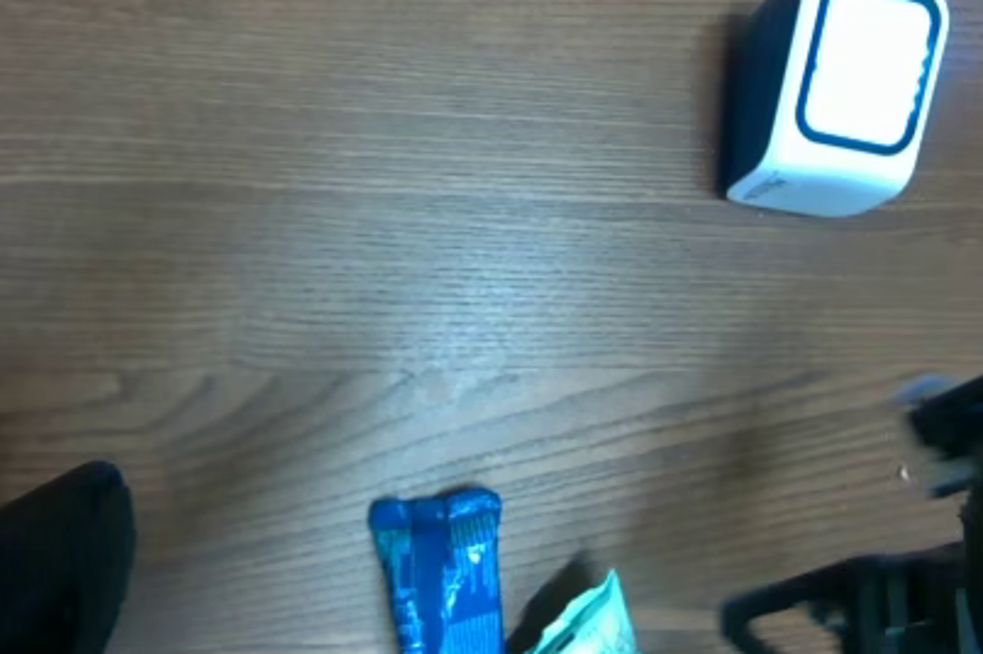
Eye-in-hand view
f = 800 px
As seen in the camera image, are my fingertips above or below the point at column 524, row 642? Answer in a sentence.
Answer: In the camera image, the fingertips are above the point at column 524, row 642.
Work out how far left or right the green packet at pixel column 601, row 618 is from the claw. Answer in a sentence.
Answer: I'd say 29 mm right.
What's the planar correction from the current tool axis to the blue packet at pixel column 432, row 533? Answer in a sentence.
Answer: Correction is 49 mm left and 216 mm down.
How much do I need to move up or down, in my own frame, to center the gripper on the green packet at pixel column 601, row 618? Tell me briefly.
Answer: 251 mm down.
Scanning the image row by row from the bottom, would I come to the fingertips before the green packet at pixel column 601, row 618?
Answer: No.
